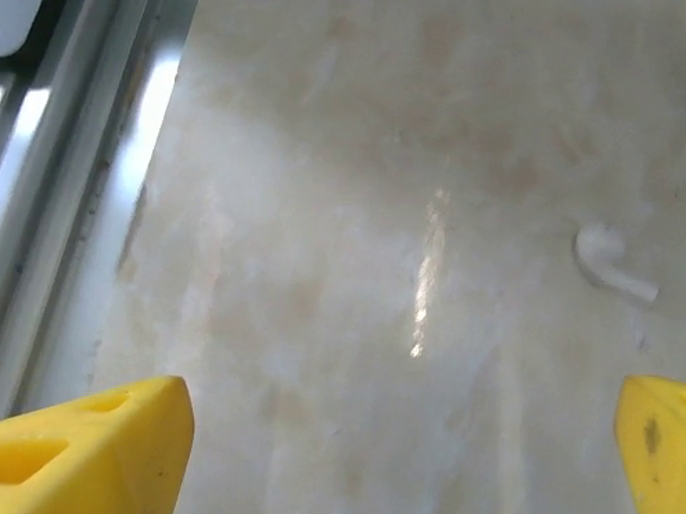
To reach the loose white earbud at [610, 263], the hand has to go right.
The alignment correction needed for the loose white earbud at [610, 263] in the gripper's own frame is 70mm right and 27mm down.
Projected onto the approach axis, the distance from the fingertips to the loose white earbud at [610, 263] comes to 87mm.
